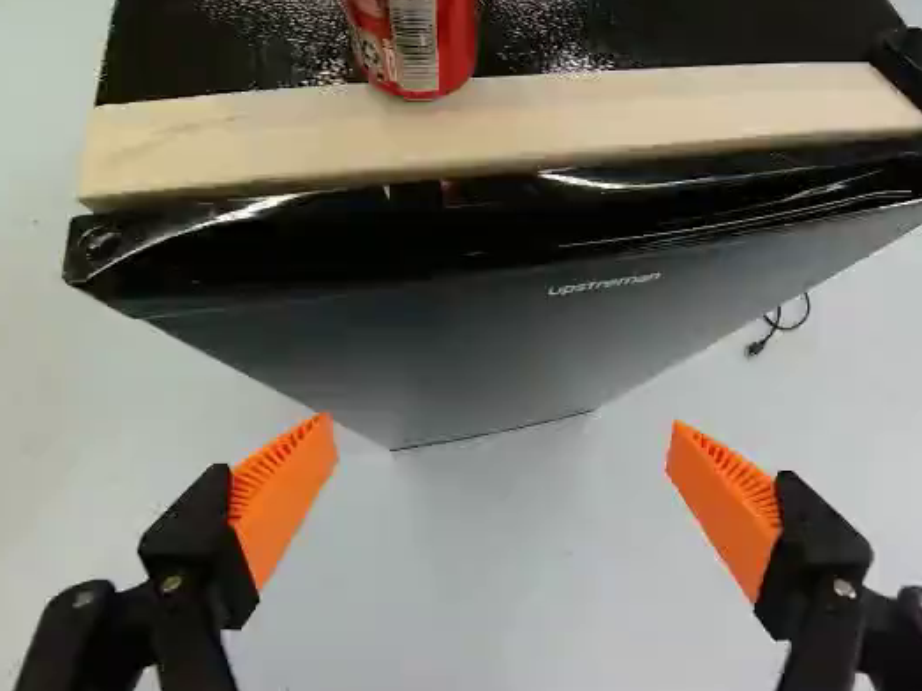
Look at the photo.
What's the distance from my viewpoint to the pale wooden strip located at (630, 117) in centimeters? Just the number.
Answer:
21.3
The length of the pale wooden strip located at (630, 117) is what in centimeters? Just the number.
Answer:
42.6
